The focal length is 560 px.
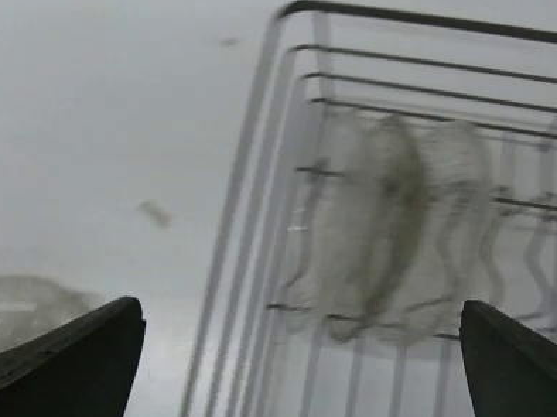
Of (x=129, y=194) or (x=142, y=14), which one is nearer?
(x=129, y=194)

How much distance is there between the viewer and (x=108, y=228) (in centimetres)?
45.5

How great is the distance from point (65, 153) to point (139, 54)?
0.355 ft

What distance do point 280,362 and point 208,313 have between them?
0.219 ft

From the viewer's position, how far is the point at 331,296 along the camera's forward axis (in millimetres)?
415

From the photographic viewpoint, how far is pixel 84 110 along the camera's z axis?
492 millimetres

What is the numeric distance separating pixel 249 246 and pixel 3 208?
20.6 cm

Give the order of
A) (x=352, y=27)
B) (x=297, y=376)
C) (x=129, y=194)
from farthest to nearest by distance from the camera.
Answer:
(x=352, y=27), (x=129, y=194), (x=297, y=376)

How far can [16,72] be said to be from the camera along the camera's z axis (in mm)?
511

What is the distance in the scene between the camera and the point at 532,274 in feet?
1.326

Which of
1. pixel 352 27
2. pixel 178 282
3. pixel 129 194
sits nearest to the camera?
pixel 178 282

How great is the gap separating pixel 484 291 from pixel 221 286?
0.655 feet

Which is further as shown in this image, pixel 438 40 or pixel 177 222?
pixel 438 40

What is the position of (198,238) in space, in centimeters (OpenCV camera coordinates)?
(-6.2, 2.4, 44.4)

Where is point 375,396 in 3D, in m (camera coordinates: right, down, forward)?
(0.070, 0.135, 0.388)

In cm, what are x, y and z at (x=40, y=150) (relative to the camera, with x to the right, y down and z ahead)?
(-19.9, -4.8, 48.3)

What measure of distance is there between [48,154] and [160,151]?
0.095 meters

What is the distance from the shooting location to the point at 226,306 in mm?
424

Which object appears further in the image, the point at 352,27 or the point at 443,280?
the point at 352,27

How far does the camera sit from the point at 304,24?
0.499m

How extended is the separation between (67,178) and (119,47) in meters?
0.128

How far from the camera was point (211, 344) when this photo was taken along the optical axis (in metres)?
0.416

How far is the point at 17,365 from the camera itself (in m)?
0.097
